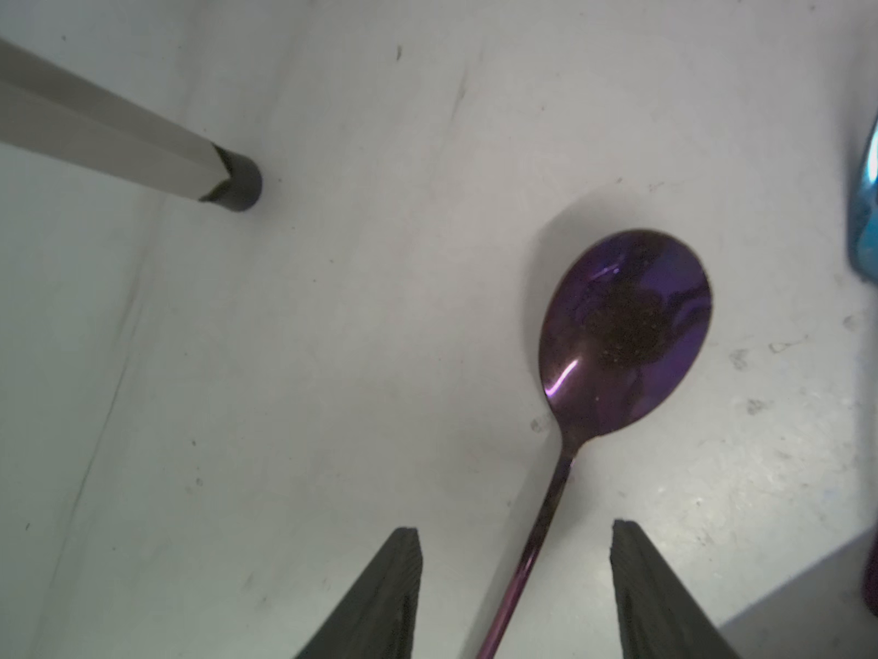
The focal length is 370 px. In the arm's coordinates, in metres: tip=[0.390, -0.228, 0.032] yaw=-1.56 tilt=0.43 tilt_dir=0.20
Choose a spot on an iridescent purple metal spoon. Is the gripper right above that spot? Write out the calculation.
Iridescent purple metal spoon: at (630, 307)
Where the gripper would land: (494, 503)
Gap right in the image ≈ 0.035 m
Gap up in the image ≈ 0.055 m
Image right, in the arm's axes = (cos(yaw), sin(yaw)) = (cos(-1.56), sin(-1.56)) = (0.011, -1.000)
Image up, in the arm's axes = (-sin(yaw), cos(yaw)) = (1.000, 0.011)
Move = gap right × image right + gap up × image up = 0.035 × (0.011, -1.000) + 0.055 × (1.000, 0.011) = (0.055, -0.034) m
Target = tip + move = (0.390, -0.228) + (0.055, -0.034) = (0.445, -0.262) m
Distance to move = √(0.055² + (-0.034)²) = 0.065 m
Lined up (within 0.02 m)? 0.065 ≥ 0.02, so no
